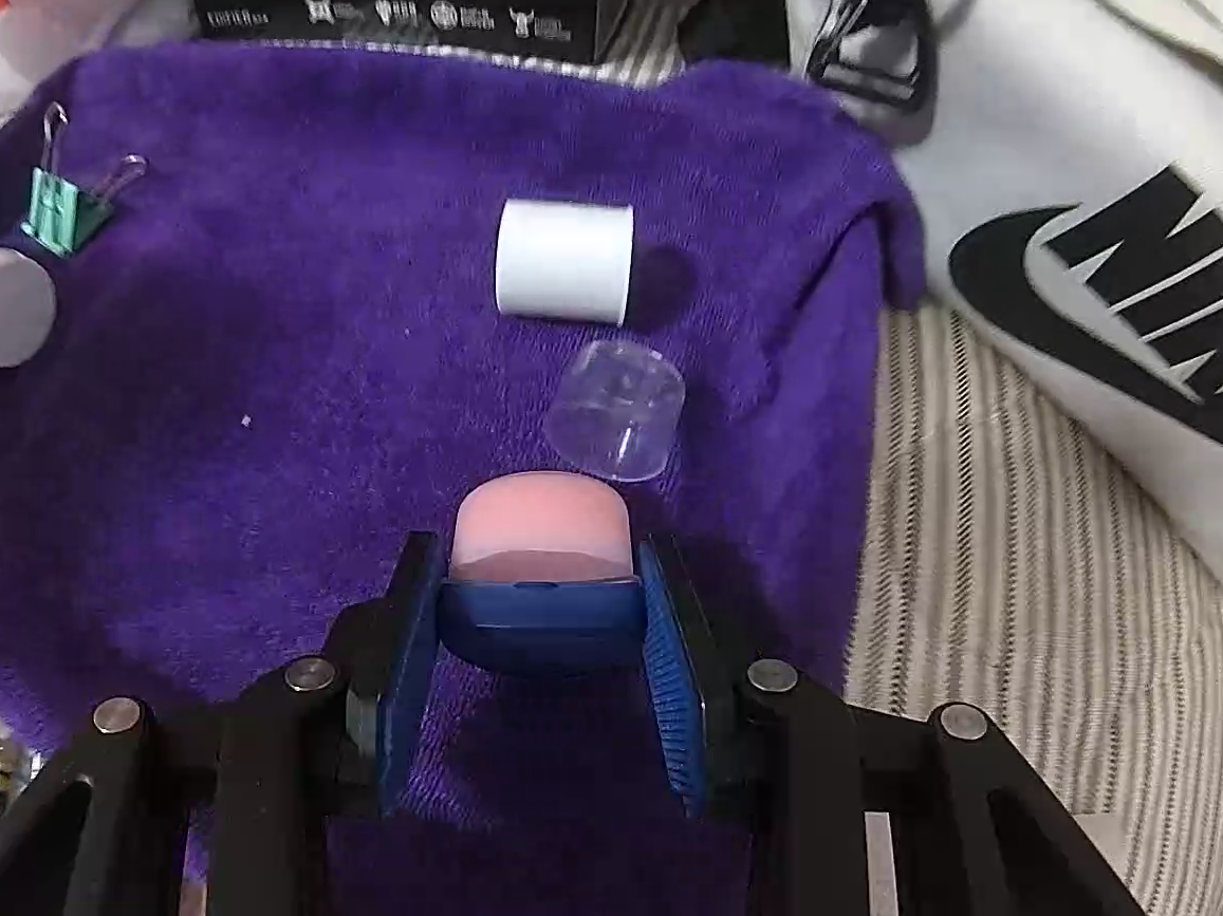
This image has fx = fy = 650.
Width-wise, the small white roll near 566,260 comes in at 1.3 inches.
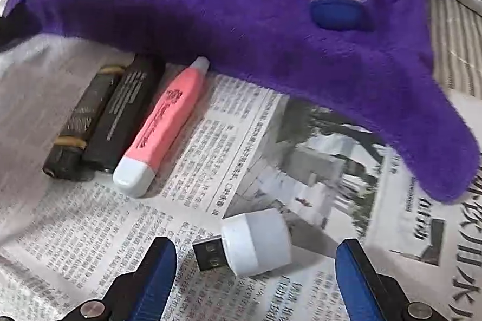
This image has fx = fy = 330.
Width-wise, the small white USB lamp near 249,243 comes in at 0.9 inches.
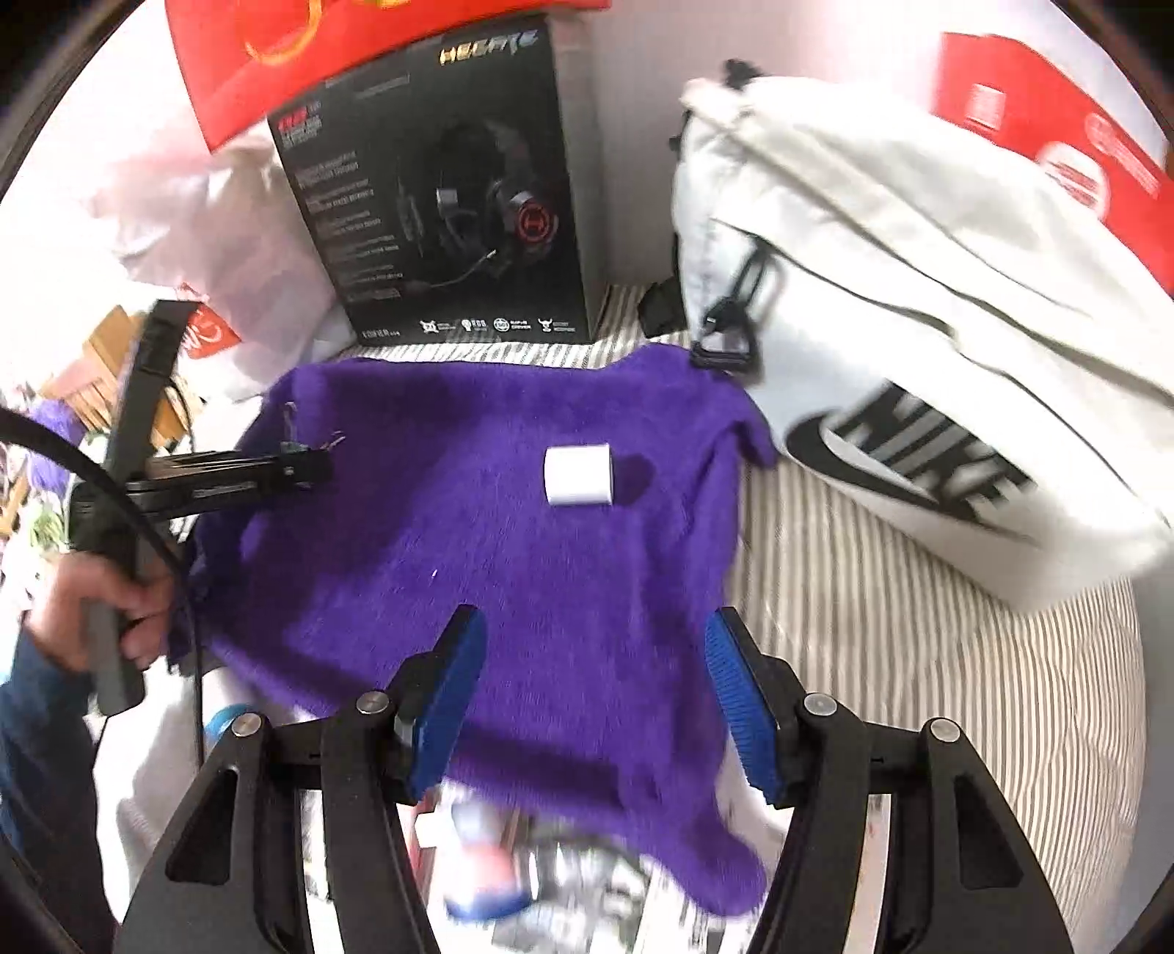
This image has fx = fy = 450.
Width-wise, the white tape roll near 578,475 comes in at 1.4 inches.
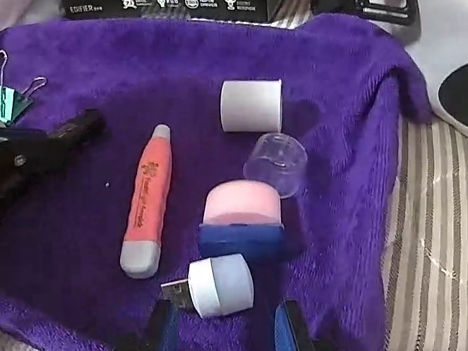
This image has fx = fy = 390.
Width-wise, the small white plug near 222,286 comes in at 0.9 inches.
